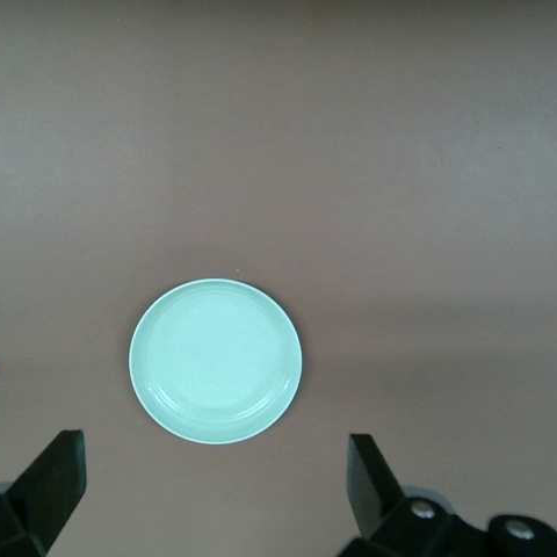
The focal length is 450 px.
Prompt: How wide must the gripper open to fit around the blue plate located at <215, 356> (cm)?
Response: The blue plate located at <215, 356> is approximately 19.7 cm in width.

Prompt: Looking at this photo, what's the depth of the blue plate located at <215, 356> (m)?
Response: In this image, the depth of the blue plate located at <215, 356> is roughly 0.537 m.

